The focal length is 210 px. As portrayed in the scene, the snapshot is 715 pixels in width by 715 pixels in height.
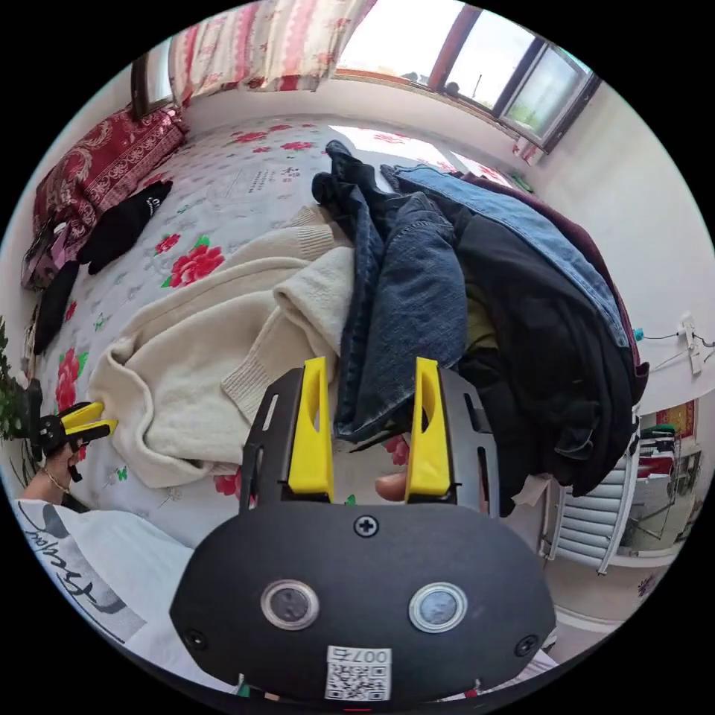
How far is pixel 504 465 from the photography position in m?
0.275

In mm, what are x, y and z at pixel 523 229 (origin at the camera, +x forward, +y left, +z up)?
(295, -338, 276)

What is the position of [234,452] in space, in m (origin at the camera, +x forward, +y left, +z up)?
(0.249, 0.174, -0.123)

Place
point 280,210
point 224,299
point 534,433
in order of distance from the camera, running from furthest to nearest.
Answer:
point 280,210 > point 224,299 > point 534,433

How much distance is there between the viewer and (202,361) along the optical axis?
317 millimetres

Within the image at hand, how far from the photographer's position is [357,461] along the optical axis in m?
0.328

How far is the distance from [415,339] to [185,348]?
39.2 centimetres

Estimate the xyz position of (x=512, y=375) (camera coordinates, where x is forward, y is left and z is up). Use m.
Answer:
(0.282, -0.246, -0.018)

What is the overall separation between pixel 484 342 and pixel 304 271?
1.022 feet

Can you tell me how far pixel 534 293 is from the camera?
25.5 cm

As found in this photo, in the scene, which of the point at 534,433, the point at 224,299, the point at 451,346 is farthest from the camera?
the point at 224,299

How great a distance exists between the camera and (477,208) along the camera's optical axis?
0.375m

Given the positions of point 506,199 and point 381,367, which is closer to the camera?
point 381,367

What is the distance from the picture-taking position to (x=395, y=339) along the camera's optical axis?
8.91 inches

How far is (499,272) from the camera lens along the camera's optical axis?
0.997 ft

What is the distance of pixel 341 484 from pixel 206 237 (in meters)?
0.676

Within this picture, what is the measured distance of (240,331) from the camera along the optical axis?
1.083ft

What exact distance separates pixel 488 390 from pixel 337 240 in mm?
387

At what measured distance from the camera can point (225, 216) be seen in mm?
451

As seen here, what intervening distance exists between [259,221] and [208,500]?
66.0cm

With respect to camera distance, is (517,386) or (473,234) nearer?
(517,386)

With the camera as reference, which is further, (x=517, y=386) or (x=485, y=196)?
(x=485, y=196)

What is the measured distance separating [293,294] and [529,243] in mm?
427
